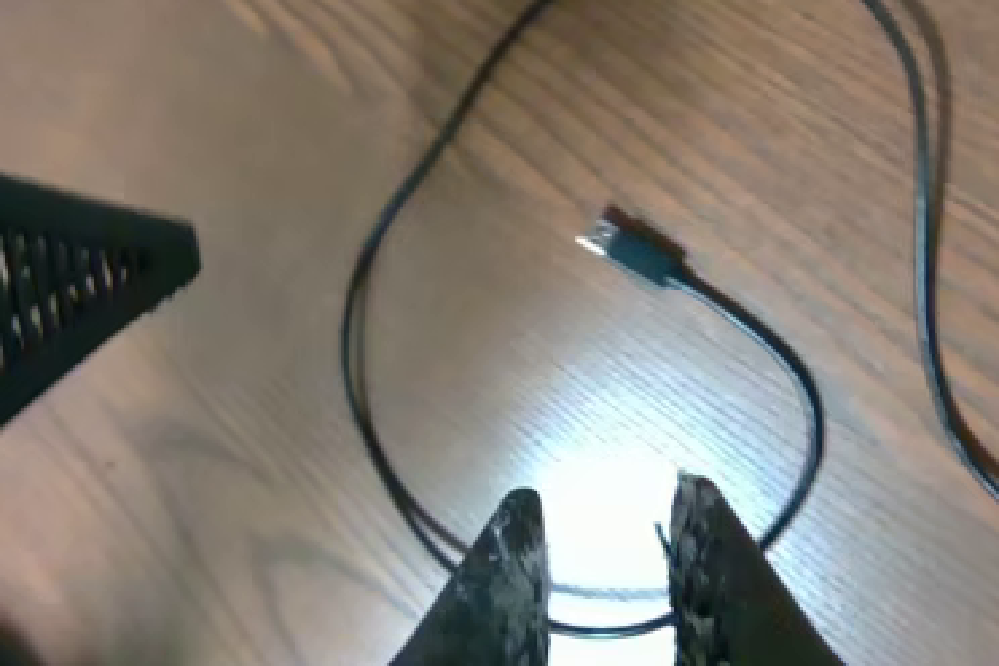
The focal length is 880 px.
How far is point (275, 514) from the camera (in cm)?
42.2
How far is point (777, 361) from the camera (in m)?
0.328
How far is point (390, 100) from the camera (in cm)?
40.0
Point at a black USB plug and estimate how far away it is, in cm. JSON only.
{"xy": [624, 240], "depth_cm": 35.0}
